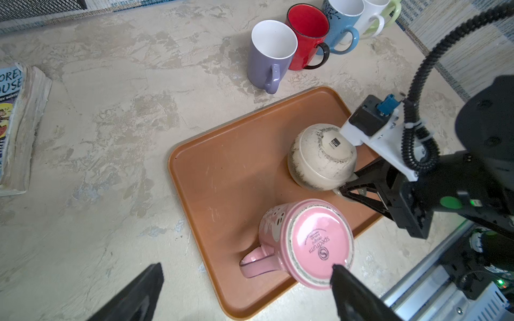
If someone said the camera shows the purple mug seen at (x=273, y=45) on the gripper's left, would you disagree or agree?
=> disagree
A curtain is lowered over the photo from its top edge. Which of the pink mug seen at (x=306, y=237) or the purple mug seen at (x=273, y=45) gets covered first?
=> the purple mug
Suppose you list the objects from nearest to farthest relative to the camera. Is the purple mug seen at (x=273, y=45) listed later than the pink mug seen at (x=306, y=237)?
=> yes
